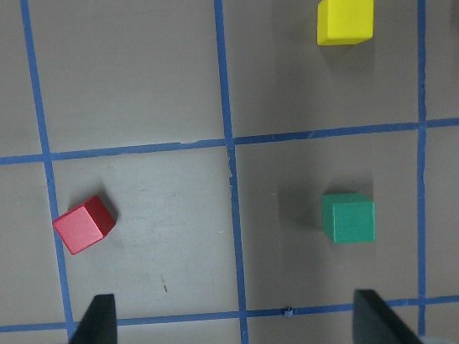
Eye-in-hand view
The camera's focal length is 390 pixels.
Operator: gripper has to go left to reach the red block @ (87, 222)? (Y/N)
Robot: Y.
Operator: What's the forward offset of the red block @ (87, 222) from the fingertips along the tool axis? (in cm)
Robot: Around 30.9 cm.
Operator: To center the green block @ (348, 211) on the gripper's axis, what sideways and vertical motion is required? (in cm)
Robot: Right by 16.1 cm and down by 3.4 cm.
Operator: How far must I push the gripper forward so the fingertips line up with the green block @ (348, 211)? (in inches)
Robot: Around 11.6 in.
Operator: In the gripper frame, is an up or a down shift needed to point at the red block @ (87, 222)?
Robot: Down.
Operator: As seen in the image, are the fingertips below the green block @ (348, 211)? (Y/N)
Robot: Y.
